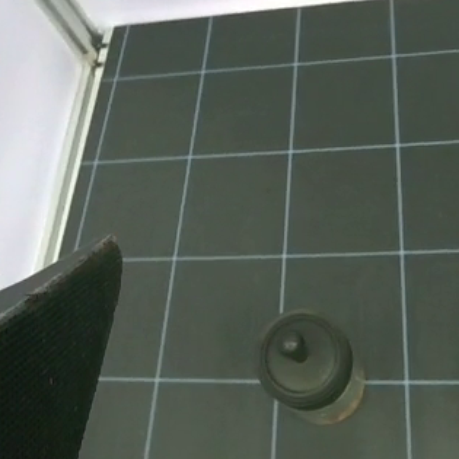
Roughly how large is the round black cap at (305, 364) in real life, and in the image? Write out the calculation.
True size ≈ 6.0 cm
Endpoints: (305, 311), (305, 410)
Size in pixels = 410 - 311 = 99 px
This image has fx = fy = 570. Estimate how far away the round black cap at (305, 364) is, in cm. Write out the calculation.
Depth = focal length * true size / size in pixels = 570 * 6.0 / 99 = 34.5 cm
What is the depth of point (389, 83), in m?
0.58
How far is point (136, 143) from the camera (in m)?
0.60
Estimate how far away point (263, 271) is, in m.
0.51
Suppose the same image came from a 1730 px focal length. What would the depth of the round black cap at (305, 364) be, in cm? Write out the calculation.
Depth = focal length * true size / size in pixels = 1730 * 6.0 / 99 = 104.8 cm
